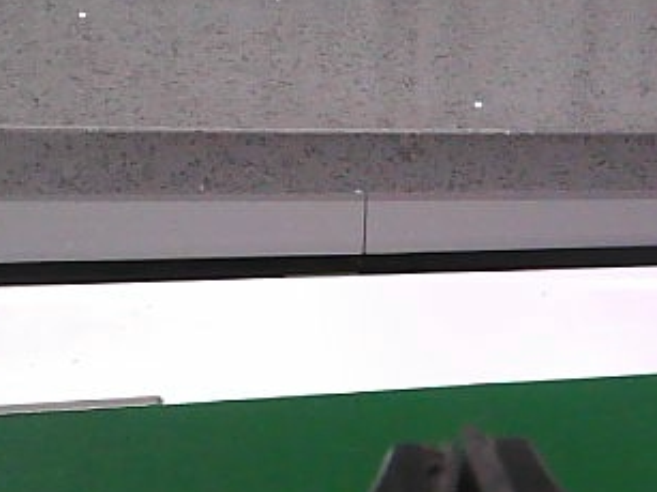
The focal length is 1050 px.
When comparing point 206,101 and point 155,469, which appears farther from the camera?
point 206,101

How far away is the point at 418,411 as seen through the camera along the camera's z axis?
16.48 inches

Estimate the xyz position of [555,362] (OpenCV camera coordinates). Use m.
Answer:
(0.122, 0.063, 0.556)

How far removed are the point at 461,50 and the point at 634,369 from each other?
0.233m

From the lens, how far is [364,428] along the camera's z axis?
1.345 feet

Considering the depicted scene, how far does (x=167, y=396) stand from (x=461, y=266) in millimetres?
197

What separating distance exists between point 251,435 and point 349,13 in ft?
1.237

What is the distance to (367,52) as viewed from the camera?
0.653 m

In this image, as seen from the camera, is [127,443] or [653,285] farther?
[653,285]

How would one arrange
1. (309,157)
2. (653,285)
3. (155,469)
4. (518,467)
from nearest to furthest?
(518,467)
(155,469)
(309,157)
(653,285)

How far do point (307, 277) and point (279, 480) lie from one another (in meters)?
0.240

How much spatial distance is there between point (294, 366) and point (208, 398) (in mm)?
48

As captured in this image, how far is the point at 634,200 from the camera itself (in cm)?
60.5

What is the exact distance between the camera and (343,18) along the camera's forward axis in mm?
698

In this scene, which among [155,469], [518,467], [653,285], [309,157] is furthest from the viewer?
[653,285]

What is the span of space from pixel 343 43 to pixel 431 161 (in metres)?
0.124

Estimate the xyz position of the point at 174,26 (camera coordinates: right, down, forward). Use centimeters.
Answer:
(-9.4, -13.5, 67.4)

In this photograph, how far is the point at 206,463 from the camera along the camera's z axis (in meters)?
0.395

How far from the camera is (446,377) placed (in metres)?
0.544

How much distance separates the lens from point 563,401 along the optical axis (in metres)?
0.425

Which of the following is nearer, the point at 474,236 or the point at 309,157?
the point at 309,157

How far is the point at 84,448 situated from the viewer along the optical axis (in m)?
0.402

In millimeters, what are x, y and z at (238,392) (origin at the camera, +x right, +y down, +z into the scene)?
(-44, 73, 533)
